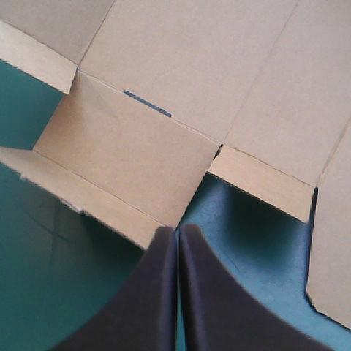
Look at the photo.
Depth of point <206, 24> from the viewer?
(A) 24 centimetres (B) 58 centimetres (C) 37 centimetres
(C)
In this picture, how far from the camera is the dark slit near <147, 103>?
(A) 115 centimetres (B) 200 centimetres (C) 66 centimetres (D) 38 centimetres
(D)
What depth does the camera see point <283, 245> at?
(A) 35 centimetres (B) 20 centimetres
(A)
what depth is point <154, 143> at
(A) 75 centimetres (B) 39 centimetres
(B)
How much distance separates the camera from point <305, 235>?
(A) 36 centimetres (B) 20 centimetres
(A)
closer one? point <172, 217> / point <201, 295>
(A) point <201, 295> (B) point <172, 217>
(A)
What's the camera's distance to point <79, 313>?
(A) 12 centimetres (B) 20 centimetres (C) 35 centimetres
(C)
